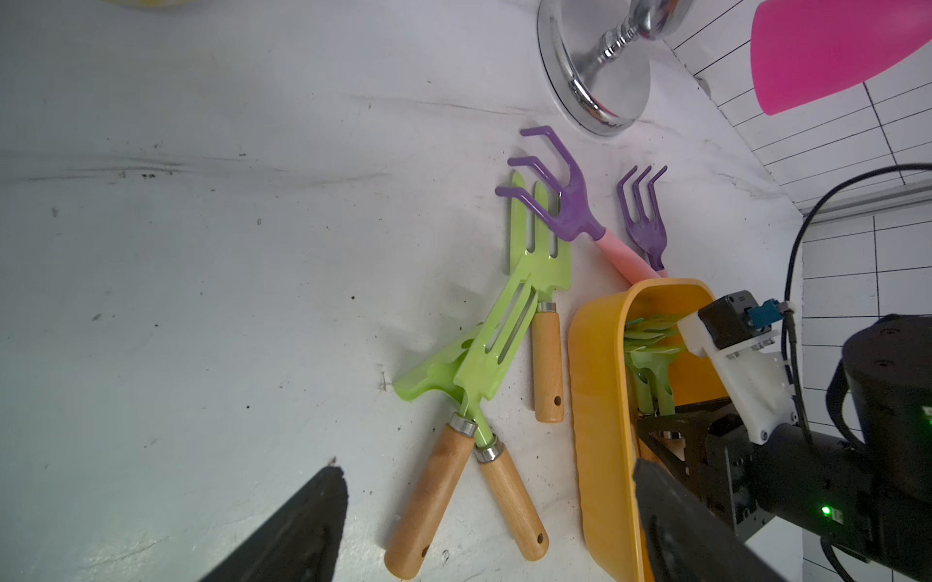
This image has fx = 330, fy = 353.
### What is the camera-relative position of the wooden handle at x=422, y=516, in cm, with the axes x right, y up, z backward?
-3.5, -12.5, -19.5

